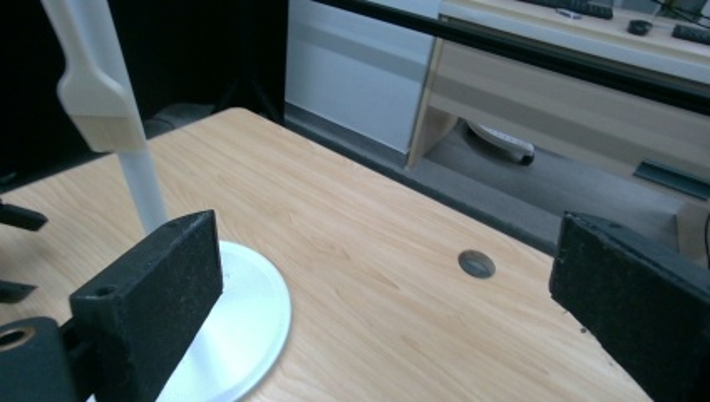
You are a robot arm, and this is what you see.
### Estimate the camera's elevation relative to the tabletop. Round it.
It's 34cm up.

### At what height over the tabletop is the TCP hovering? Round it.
The drop is 27cm.

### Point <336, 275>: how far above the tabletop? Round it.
It's 0cm up.

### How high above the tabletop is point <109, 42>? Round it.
Its height is 27cm.

